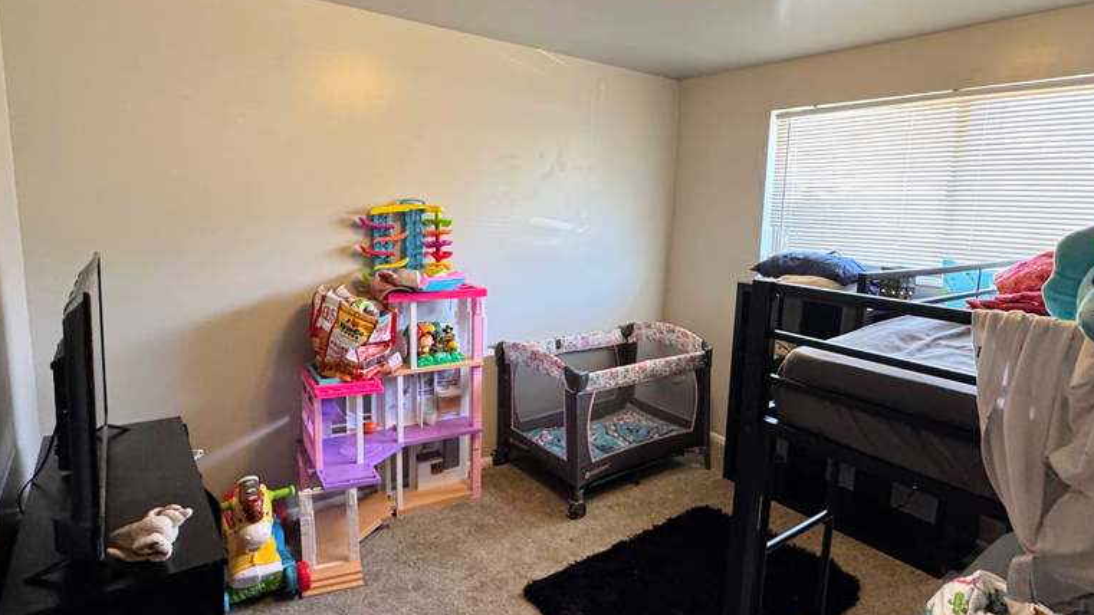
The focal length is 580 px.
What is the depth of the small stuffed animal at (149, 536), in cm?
120.7
